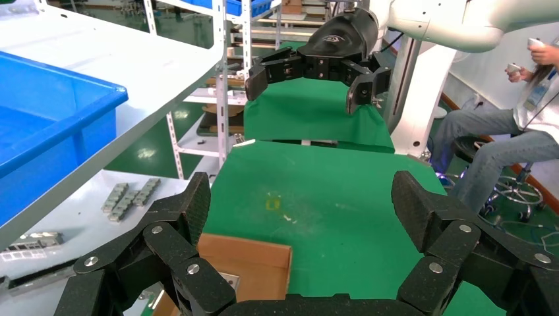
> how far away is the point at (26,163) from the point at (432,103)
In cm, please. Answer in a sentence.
The segment joining the point at (432,103) and the point at (26,163) has a length of 198.4 cm.
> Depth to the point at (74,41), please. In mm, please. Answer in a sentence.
Along the camera's viewing axis, the point at (74,41) is 652 mm out.
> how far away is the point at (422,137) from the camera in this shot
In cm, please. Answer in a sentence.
The distance from the camera to the point at (422,137) is 193.0 cm.
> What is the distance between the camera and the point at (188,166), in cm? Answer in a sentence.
From where the picture was taken, the point at (188,166) is about 216.1 cm away.
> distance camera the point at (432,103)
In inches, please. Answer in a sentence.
The camera is separated from the point at (432,103) by 70.7 in.
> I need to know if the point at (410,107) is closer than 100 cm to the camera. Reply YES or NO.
NO
